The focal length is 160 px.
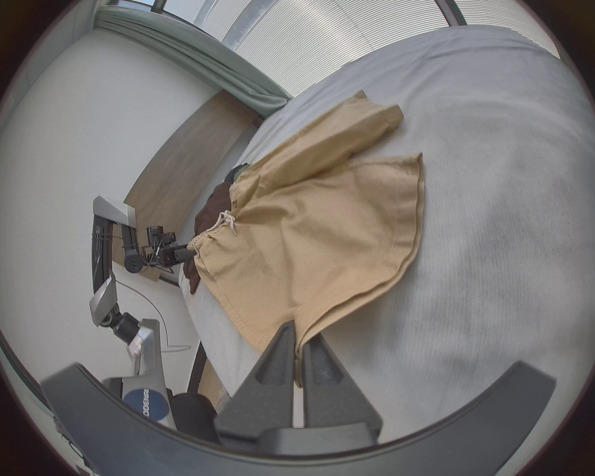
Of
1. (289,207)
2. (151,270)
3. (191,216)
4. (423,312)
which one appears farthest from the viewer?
(191,216)

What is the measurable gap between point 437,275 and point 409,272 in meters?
0.022

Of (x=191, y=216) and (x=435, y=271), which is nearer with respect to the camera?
(x=435, y=271)

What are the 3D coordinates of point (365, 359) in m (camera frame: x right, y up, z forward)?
(0.053, -0.093, 0.099)

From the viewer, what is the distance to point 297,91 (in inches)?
38.58

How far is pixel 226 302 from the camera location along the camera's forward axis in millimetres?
227

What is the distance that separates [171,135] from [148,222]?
605mm

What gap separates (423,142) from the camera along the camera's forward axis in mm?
137

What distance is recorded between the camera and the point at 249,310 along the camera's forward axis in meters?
0.198

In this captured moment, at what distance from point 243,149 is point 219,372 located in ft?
4.282

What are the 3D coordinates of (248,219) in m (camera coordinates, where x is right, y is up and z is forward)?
(-0.096, 0.040, 0.319)

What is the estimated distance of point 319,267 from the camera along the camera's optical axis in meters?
0.161

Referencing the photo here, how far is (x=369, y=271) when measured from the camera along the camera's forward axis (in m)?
0.123

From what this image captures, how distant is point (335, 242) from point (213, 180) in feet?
3.561

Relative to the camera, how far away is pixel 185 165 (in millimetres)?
857

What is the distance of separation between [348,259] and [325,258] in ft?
0.084

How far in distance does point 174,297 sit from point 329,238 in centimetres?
111.9

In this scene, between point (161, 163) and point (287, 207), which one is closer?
point (287, 207)

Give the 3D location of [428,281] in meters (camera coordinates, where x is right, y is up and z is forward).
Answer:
(0.096, -0.031, 0.094)

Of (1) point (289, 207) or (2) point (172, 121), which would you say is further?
(2) point (172, 121)

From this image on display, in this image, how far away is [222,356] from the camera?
8.73 inches

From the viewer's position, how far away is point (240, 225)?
0.335 metres

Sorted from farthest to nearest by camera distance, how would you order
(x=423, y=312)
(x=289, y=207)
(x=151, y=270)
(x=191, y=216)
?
(x=191, y=216)
(x=151, y=270)
(x=289, y=207)
(x=423, y=312)
